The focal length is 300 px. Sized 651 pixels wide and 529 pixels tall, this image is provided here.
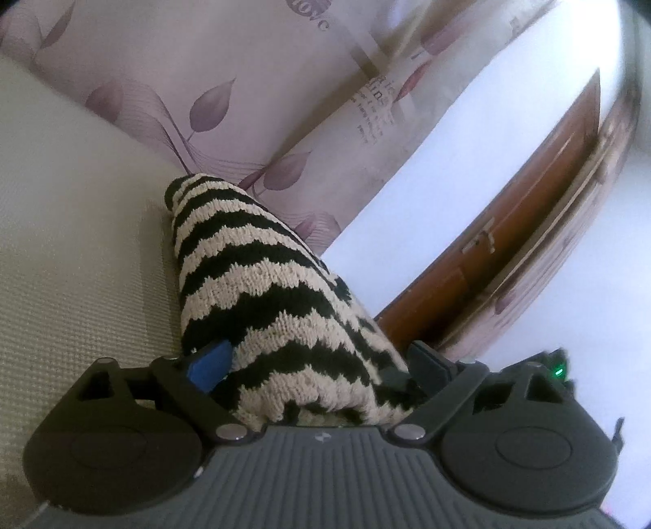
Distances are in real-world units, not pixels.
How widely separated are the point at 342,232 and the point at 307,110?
0.950ft

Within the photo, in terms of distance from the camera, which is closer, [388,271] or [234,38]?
[234,38]

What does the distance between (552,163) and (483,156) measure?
489mm

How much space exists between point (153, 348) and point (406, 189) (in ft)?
2.022

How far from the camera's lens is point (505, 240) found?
3.332 feet

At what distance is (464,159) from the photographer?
0.668 metres

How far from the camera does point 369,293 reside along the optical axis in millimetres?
869

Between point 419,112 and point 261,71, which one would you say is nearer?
point 261,71

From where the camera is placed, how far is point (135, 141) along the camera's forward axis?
1.050ft

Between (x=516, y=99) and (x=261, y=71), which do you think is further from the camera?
(x=516, y=99)

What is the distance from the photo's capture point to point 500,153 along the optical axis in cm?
70.9

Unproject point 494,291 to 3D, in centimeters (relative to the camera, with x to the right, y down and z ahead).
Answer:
(68.6, 9.1, 107.5)

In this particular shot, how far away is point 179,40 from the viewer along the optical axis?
0.264 m

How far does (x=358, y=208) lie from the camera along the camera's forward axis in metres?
0.616

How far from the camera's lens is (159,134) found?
34.3 cm

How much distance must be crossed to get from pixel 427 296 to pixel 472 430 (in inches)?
41.19

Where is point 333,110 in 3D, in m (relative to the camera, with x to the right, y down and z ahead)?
(0.016, -0.258, 0.445)

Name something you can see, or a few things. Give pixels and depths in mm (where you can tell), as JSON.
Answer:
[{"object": "black-and-cream zigzag knit garment", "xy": [261, 293]}, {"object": "brown wooden door", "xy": [509, 252], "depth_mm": 1094}]
